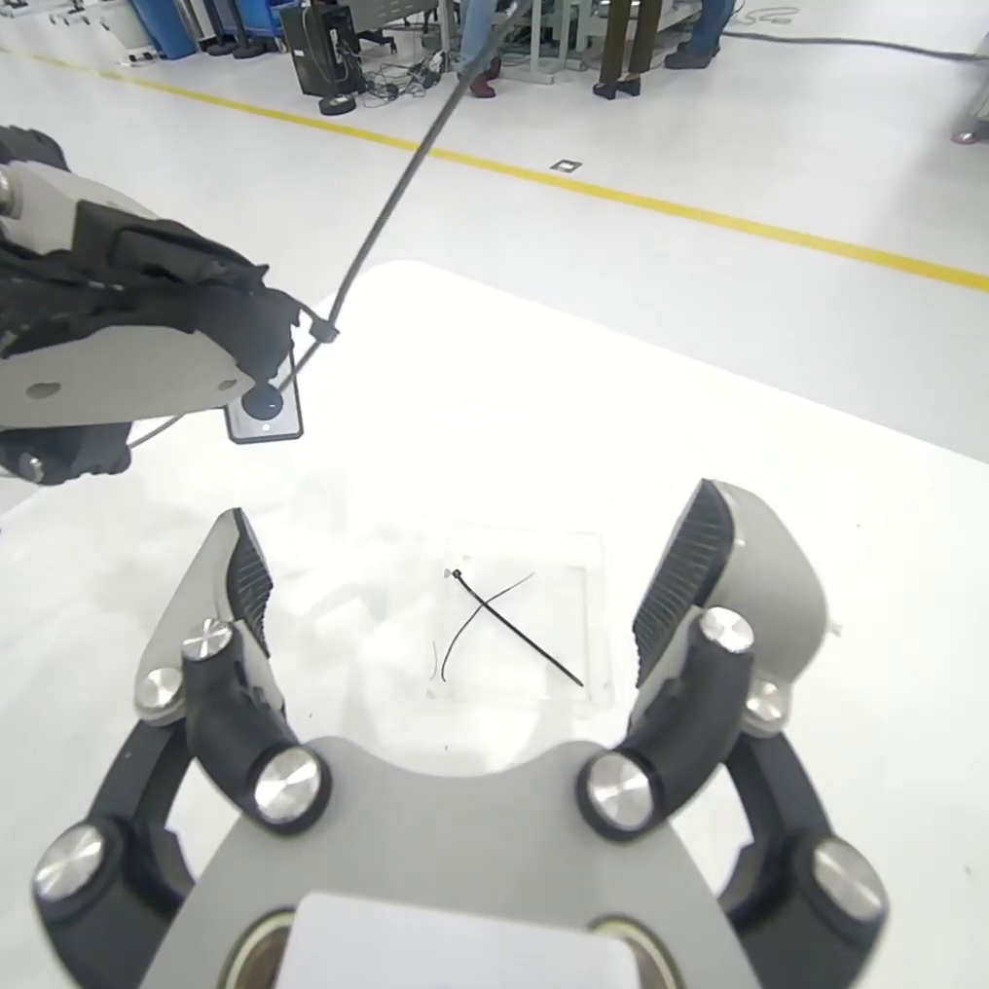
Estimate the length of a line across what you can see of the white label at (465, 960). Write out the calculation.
Real size ≈ 3.5 cm
Edge pixels: (283, 960), (634, 960)
Apparent size = 634 - 283 = 351 px
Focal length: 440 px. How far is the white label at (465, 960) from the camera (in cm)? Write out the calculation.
Distance from the camera = focal length × real size / apparent size = 440 × 3.5 / 351 = 4.4 cm
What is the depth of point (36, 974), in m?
0.194
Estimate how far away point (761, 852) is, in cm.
6.5
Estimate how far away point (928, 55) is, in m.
2.519
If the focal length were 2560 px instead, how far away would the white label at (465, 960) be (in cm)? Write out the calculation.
Distance from the camera = focal length × real size / apparent size = 2560 × 3.5 / 351 = 25.5 cm
